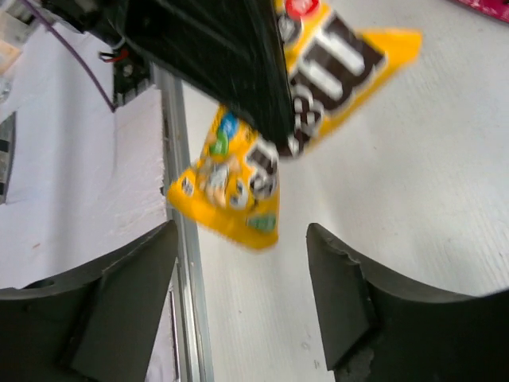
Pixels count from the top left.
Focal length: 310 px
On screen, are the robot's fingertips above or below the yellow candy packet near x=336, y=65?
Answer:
Below.
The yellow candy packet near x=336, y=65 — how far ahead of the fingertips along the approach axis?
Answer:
About 28 mm.
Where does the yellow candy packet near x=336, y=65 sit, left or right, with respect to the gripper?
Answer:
Right.
